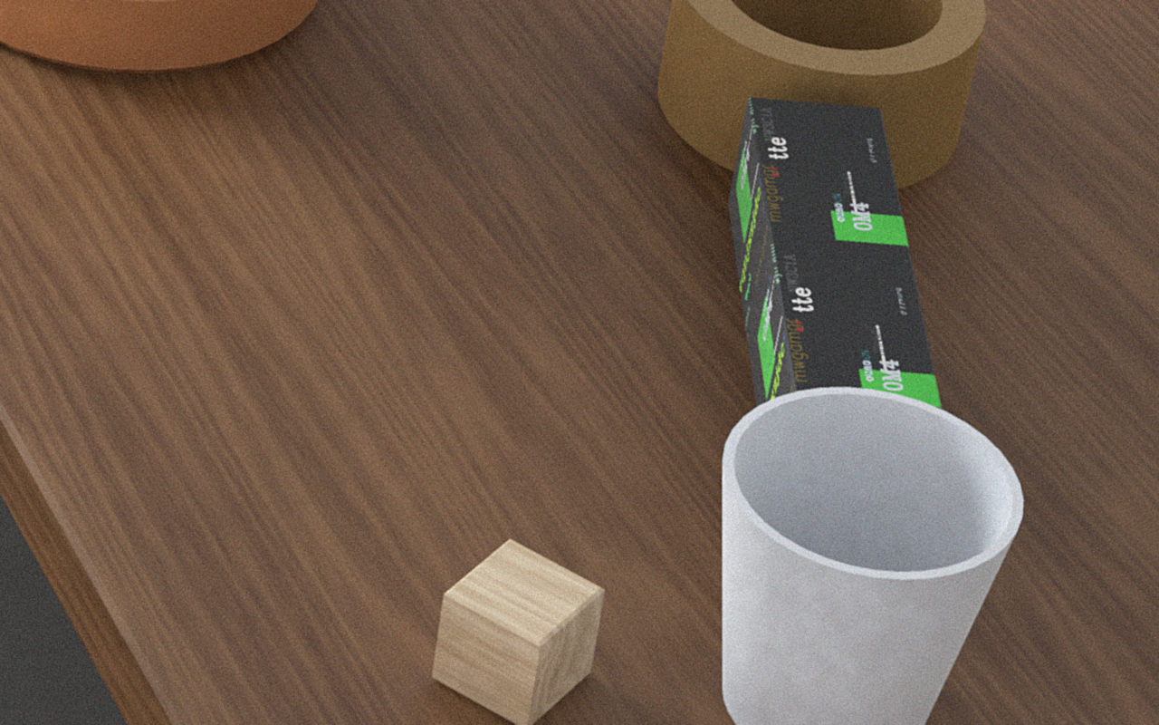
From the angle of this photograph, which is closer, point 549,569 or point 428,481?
point 549,569

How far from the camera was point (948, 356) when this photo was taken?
1.225 metres

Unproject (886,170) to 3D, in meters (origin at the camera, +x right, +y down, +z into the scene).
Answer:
(0.098, -0.061, 1.226)

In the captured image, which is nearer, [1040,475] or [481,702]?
[481,702]

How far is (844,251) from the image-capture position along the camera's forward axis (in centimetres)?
118.6

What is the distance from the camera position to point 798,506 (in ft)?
3.541

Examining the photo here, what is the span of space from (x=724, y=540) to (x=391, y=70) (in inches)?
12.93

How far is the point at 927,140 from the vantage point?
50.93 inches

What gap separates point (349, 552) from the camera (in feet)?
3.635

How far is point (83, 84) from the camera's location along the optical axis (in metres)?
1.284

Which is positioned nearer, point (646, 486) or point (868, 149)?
point (646, 486)

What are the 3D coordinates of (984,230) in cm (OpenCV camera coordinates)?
(13.5, -4.4, 128.5)

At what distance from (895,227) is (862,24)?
16.8 centimetres

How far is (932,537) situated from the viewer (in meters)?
1.076

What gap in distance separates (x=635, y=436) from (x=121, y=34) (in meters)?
0.240

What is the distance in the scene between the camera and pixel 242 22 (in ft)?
4.248

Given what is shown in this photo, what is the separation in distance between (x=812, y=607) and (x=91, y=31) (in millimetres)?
385
